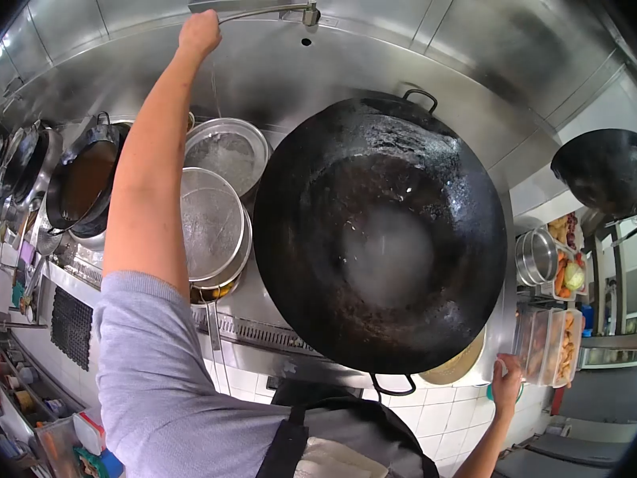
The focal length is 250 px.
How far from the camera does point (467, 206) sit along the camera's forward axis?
25.79 inches

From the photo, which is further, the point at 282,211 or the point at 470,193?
the point at 470,193

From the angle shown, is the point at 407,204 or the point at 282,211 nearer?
the point at 282,211

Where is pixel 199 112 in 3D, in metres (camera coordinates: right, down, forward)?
(-0.485, -0.515, 0.814)

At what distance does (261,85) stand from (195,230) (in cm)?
59.8

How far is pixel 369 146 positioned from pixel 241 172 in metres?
0.38

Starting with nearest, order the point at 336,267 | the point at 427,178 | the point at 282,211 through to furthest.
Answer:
1. the point at 282,211
2. the point at 336,267
3. the point at 427,178

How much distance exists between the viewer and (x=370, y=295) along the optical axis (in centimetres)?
63.5

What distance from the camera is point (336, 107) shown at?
56.1 cm

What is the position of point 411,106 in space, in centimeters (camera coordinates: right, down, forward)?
(25.9, -37.0, 57.3)

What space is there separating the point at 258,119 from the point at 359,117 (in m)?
0.46

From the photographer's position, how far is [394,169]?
689 mm

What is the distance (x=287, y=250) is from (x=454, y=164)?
565 millimetres

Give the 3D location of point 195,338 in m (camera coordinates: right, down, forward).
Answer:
(-0.117, 0.095, 0.198)

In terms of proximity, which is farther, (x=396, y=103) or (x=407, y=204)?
(x=407, y=204)

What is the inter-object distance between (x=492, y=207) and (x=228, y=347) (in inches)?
34.55

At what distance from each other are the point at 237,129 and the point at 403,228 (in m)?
0.60

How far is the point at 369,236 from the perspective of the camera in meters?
0.69

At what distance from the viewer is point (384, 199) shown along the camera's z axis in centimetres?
71.0

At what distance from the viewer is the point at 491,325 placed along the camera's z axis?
0.77 metres

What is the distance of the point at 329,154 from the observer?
0.62 meters

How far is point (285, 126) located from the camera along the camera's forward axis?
89.1 centimetres

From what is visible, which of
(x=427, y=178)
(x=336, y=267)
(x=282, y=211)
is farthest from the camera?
(x=427, y=178)
